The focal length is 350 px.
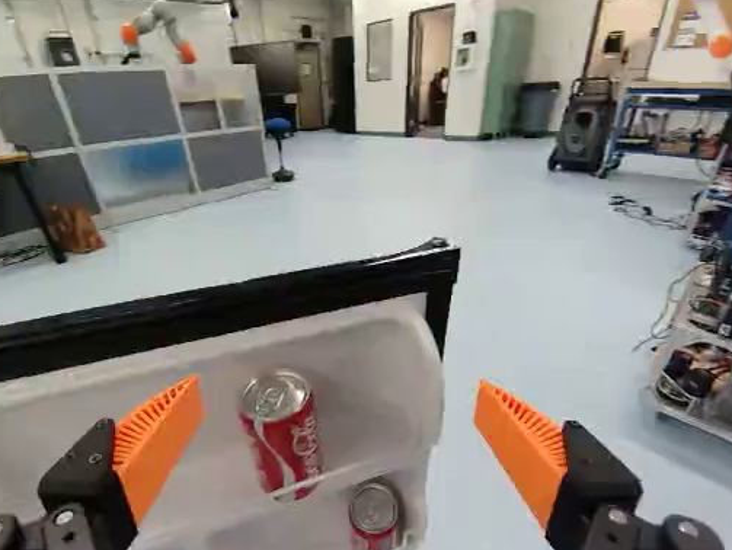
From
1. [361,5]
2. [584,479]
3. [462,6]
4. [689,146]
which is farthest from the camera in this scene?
[361,5]

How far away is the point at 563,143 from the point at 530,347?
12.047 feet

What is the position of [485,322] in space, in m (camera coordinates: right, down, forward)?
(0.548, 0.226, 1.630)

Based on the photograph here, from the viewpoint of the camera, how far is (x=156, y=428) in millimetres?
125

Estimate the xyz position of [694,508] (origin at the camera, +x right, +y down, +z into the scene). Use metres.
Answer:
(0.840, 0.596, 0.859)

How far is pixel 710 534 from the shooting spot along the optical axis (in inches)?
3.80

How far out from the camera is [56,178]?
2625mm

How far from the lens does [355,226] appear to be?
286.9 centimetres

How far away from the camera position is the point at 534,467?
128mm

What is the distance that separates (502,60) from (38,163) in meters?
6.654

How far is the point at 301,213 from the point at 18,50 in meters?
6.665

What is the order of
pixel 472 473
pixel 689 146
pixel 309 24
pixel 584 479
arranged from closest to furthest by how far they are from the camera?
pixel 584 479, pixel 472 473, pixel 689 146, pixel 309 24

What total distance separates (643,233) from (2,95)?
4.593m

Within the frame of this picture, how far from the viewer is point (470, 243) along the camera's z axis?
2.482 meters

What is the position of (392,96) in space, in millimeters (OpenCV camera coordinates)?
(513, -3612, 7561)

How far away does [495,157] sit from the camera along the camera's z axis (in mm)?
5438

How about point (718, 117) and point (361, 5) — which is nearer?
point (718, 117)

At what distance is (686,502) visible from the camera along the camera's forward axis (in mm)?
872

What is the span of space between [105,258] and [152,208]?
3.190ft

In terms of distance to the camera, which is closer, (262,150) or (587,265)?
(587,265)

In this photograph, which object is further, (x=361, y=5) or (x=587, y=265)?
(x=361, y=5)

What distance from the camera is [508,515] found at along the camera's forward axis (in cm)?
84.0

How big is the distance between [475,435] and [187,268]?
1.989m
